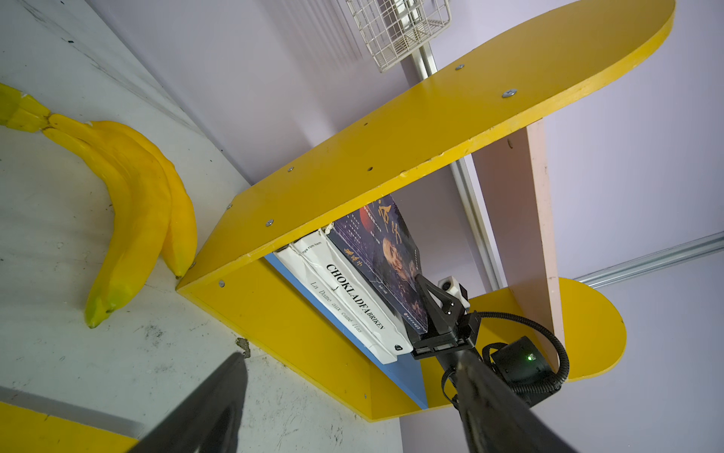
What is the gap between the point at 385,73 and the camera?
435 mm

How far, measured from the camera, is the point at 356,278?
29.6 cm

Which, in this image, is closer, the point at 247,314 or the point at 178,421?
the point at 178,421

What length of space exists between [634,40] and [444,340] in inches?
12.89

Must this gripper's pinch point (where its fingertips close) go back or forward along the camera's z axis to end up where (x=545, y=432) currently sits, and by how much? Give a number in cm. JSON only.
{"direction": "back", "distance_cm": 3.3}

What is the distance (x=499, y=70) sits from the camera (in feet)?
0.83

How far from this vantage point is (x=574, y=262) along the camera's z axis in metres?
0.72

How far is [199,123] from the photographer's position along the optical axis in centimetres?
48.4

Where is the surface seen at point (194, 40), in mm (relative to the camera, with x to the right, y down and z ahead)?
(-263, -277, 412)

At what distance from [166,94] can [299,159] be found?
24.1 cm

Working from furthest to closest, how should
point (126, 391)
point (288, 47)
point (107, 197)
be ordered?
point (288, 47)
point (107, 197)
point (126, 391)

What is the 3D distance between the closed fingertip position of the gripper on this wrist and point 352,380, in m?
0.54

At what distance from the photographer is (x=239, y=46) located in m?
0.42

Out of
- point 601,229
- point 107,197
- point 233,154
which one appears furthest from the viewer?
point 601,229

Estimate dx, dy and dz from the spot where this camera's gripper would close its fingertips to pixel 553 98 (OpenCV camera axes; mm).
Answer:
(143, -135, 88)

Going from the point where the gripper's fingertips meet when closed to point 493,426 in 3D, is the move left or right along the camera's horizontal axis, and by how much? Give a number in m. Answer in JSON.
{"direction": "right", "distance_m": 0.041}

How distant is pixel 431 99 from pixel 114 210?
37.4 centimetres

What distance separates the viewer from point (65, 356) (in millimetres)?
213

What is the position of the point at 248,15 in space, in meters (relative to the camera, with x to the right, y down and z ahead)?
(-0.166, -0.300, 0.392)

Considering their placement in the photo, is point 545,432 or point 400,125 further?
point 400,125

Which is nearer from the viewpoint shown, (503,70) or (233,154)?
(503,70)

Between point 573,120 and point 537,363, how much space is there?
431 millimetres

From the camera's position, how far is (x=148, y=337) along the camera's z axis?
0.883 ft

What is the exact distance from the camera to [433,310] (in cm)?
35.4

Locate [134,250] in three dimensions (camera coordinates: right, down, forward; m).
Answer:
(-0.197, 0.023, 0.226)

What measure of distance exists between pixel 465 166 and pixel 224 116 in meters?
0.48

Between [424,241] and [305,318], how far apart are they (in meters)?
0.35
